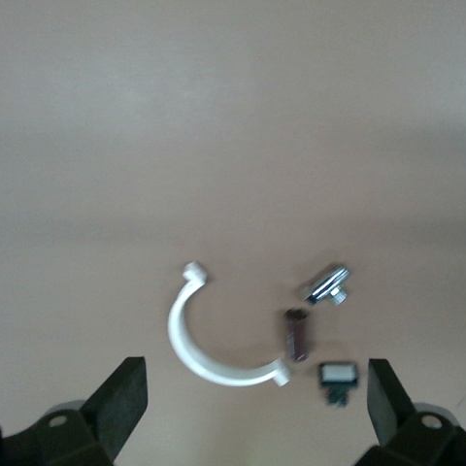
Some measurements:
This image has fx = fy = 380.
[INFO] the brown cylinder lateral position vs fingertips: right: 2.8 centimeters
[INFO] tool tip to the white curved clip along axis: 32.4 centimeters
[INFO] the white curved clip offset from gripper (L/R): left: 8.4 centimeters
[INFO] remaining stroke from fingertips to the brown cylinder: 30.0 centimeters
